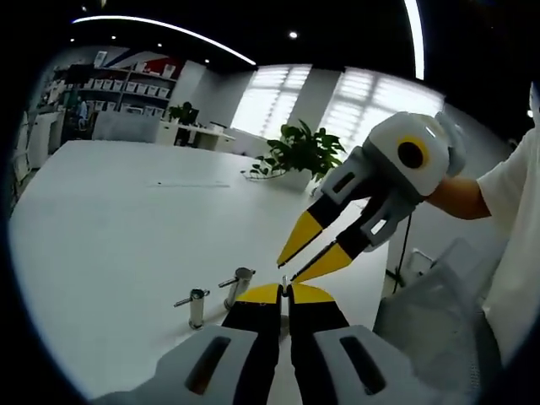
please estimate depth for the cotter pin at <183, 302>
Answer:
12.1 centimetres
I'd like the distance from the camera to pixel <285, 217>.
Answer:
54.3 centimetres
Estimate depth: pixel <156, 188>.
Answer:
38.0 centimetres
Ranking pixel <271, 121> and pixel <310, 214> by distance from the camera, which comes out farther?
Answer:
pixel <271, 121>
